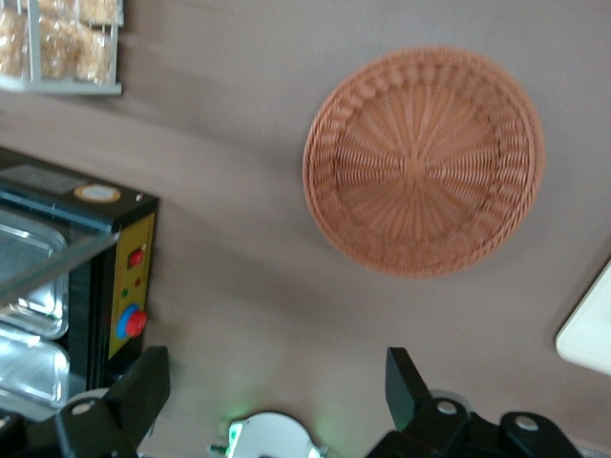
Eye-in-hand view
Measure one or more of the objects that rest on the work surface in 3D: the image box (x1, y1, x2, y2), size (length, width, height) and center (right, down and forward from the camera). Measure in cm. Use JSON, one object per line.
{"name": "round wicker basket", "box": [303, 48, 544, 278], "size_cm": [28.2, 28.1, 6.0], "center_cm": [14.6, -8.0, 49.2]}

